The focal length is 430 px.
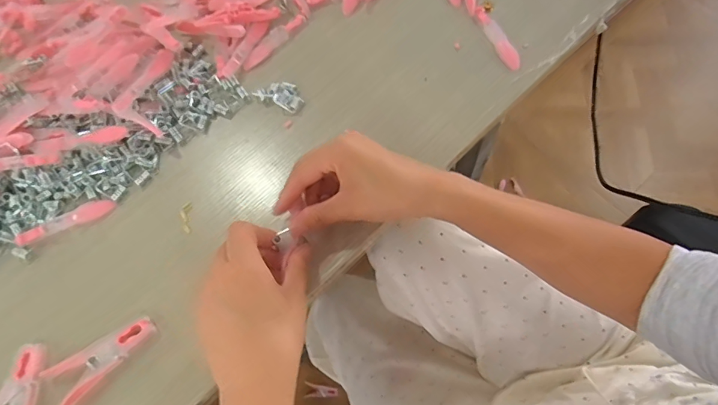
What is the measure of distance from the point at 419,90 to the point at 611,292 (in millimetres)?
232

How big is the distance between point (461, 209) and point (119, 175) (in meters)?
0.294

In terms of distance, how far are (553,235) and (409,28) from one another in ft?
0.794

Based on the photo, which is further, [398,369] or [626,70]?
[626,70]

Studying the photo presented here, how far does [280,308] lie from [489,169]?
101.0 centimetres

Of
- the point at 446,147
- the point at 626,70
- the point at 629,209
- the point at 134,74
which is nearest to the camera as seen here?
the point at 446,147

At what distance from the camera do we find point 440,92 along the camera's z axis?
390mm

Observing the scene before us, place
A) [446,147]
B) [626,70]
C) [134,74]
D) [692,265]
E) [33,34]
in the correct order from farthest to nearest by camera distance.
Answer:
[626,70], [33,34], [134,74], [446,147], [692,265]

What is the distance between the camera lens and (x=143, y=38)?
42.6 centimetres

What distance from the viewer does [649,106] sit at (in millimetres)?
1190

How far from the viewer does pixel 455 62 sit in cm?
39.7

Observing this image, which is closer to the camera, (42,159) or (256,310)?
(256,310)

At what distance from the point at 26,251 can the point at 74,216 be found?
1.73 inches

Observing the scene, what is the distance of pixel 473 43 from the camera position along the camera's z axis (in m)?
0.401

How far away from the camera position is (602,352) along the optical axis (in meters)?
0.411

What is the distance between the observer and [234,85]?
41.1 cm

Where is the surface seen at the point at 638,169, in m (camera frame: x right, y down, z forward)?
(0.795, -0.094, 1.169)

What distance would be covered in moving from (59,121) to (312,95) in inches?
9.18

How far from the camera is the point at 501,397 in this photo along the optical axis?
0.436m

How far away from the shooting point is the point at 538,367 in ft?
1.377

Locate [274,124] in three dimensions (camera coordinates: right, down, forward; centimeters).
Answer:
(-7.5, -7.1, 39.6)

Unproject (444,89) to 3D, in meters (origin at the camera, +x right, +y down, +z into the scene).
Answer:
(0.080, -0.104, 0.391)
